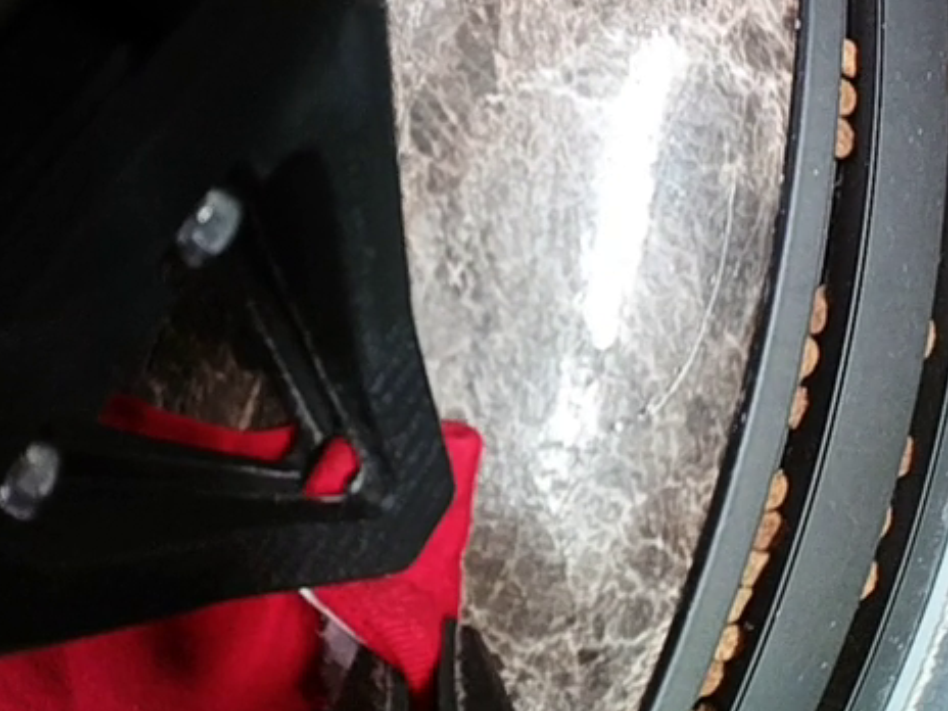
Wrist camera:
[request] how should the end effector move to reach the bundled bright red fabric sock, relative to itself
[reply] left 3.2 cm, down 1.1 cm, back 0.3 cm
